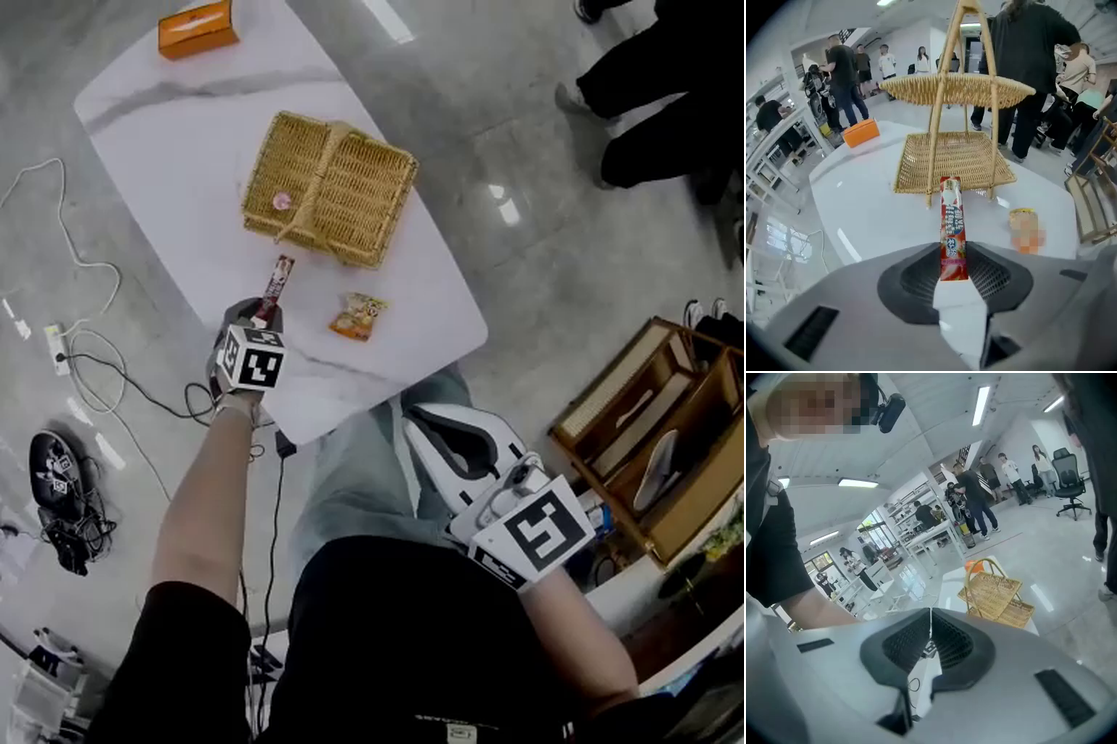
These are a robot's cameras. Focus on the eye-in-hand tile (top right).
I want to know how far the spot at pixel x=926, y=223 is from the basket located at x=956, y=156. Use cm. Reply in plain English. ~19.5 cm
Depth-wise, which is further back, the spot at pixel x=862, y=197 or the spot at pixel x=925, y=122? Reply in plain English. The spot at pixel x=925, y=122, I'd say.
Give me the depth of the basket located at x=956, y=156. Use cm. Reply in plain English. Close to 29.5 cm.
